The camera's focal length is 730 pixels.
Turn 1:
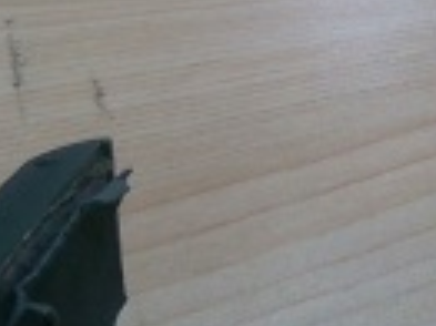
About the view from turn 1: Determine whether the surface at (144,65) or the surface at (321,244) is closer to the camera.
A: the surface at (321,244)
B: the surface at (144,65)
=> A
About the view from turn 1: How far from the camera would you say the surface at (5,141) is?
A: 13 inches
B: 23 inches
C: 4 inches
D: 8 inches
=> D
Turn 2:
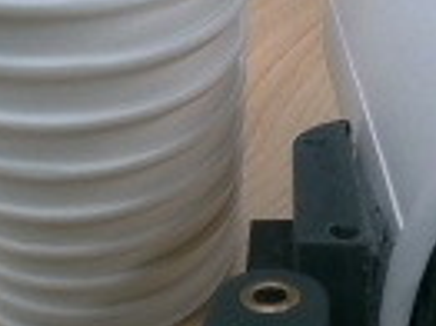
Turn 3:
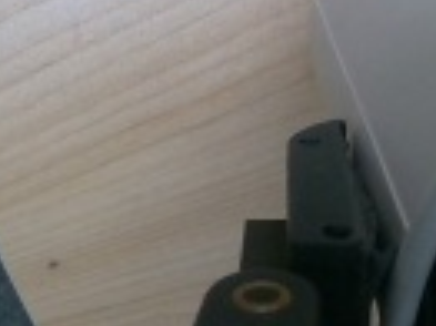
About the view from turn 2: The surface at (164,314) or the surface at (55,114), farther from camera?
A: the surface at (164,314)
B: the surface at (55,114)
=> A
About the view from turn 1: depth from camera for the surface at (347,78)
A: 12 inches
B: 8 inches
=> B
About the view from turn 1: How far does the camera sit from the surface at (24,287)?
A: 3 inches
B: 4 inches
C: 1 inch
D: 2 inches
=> A
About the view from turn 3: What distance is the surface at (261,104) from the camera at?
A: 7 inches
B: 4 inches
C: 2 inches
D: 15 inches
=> A
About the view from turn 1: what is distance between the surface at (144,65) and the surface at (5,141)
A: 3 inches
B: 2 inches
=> B
